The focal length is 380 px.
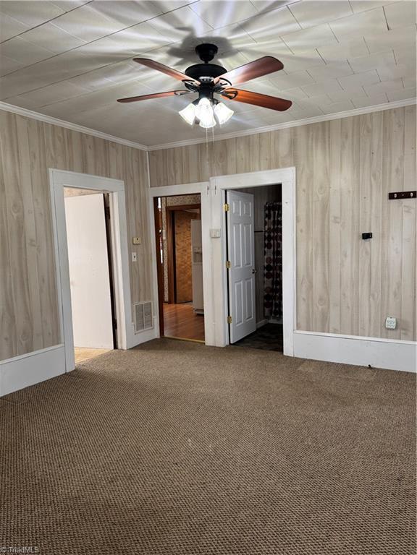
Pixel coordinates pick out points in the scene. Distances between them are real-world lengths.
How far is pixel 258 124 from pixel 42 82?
2271mm

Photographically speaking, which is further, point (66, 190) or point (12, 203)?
point (66, 190)

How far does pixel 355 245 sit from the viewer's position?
13.3ft

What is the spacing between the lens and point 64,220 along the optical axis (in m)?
4.11

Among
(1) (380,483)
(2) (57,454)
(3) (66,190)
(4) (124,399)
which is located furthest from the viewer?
(3) (66,190)

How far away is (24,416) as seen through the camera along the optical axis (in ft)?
10.3

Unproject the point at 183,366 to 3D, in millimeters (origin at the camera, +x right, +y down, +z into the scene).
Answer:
(-281, 1005, 4273)

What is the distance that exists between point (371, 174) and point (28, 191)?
3.46 metres

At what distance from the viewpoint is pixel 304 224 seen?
14.2 feet

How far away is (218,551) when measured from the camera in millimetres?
1751

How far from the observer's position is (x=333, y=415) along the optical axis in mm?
3047

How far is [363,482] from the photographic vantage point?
2.21 metres

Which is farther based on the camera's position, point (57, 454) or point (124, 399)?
point (124, 399)

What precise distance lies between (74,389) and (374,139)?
12.8ft

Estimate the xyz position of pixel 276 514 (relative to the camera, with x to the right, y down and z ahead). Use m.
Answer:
(0.35, 1.23, 1.97)

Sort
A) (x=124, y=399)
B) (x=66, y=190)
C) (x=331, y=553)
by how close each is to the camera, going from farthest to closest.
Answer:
(x=66, y=190)
(x=124, y=399)
(x=331, y=553)

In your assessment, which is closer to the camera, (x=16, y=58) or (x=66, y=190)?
(x=16, y=58)

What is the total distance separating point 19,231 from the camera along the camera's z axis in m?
3.67

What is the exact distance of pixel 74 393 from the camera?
3.60 metres

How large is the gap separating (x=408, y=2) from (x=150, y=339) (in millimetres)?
4531

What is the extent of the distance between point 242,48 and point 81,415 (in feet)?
9.95

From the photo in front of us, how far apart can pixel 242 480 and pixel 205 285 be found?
3030 millimetres

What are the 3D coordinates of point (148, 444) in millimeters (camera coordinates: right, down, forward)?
(-420, 1173, 2672)
